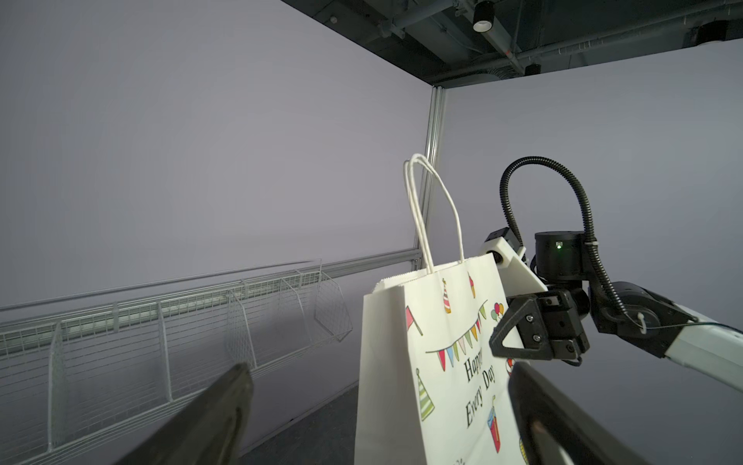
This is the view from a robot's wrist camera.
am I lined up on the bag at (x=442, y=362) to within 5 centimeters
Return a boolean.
False
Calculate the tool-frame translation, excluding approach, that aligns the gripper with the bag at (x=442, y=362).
4.8 centimeters right; 7.6 centimeters down
